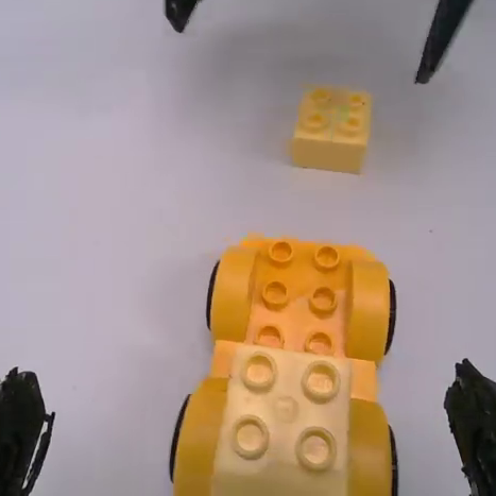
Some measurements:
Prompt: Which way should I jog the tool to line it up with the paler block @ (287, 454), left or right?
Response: To reach the paler block @ (287, 454), the hand has to go right.

